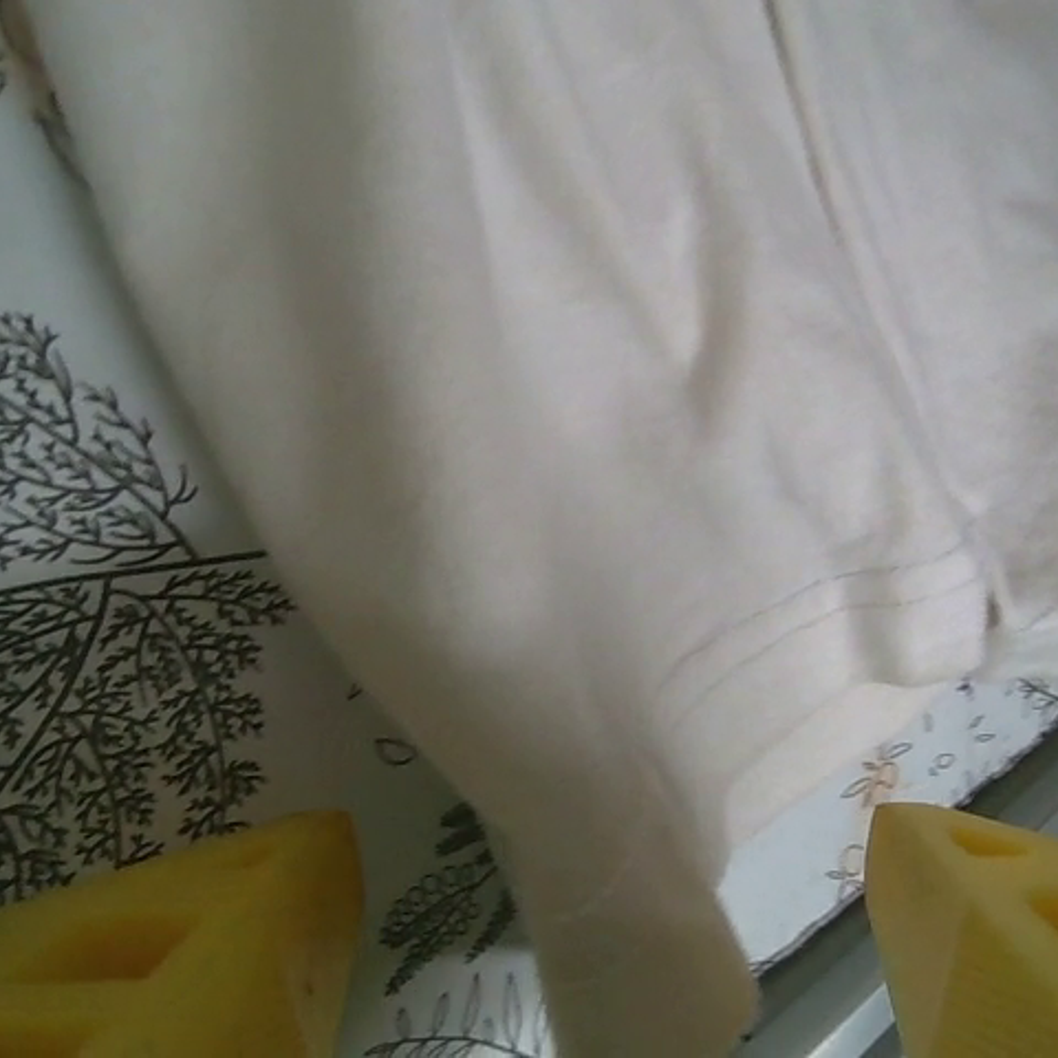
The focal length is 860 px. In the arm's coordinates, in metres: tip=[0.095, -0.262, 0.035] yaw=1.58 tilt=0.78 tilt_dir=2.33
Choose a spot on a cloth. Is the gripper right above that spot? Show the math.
Cloth: at (607, 384)
Spot straight below the gripper: (602, 839)
Error right in the image: about 0.017 m
Error up in the image: about 0.057 m
Image right, in the arm's axes = (cos(yaw), sin(yaw)) = (cos(1.58), sin(1.58)) = (-0.009, 1.000)
Image up, in the arm's axes = (-sin(yaw), cos(yaw)) = (-1.000, -0.009)
Move = error right * image right + error up * image up = 0.017 * (-0.009, 1.000) + 0.057 * (-1.000, -0.009) = (-0.057, 0.016) m
Target = tip + move = (0.095, -0.262) + (-0.057, 0.016) = (0.038, -0.246) m
Length of the move = sqrt((-0.057)^2 + 0.016^2) = 0.059 m
Lined up (within 0.02 m)? 0.059 >= 0.02, so no
